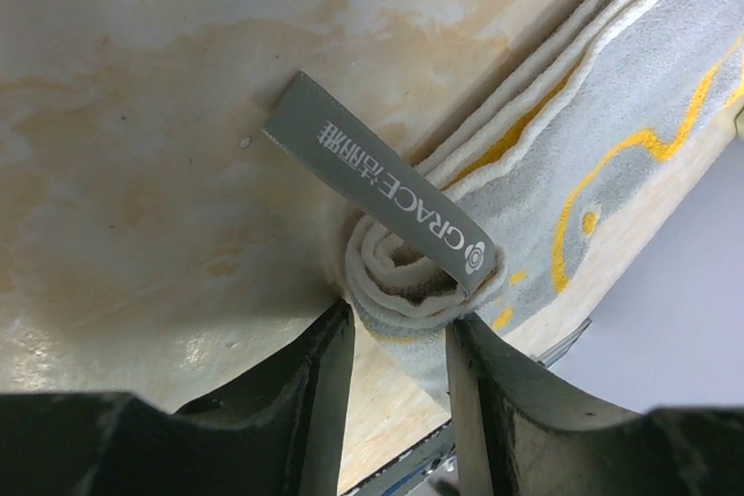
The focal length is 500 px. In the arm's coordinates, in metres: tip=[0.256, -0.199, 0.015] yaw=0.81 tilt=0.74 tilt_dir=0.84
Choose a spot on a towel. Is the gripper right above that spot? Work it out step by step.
Towel: pixel (638, 69)
Spot straight below the gripper: (395, 309)
Offset right in the picture ≈ 0.099 m
Offset up in the picture ≈ 0.044 m
Picture right, in the arm's axes = (cos(yaw), sin(yaw)) = (cos(0.81), sin(0.81)) = (0.689, 0.724)
Picture up, in the arm's axes = (-sin(yaw), cos(yaw)) = (-0.724, 0.689)
Move = offset right × picture right + offset up × picture up = 0.099 × (0.689, 0.724) + 0.044 × (-0.724, 0.689) = (0.036, 0.102) m
Target = tip + move = (0.256, -0.199) + (0.036, 0.102) = (0.292, -0.097) m
Distance to move = √(0.036² + 0.102²) = 0.108 m
Lined up (within 0.02 m)? 0.108 ≥ 0.02, so no
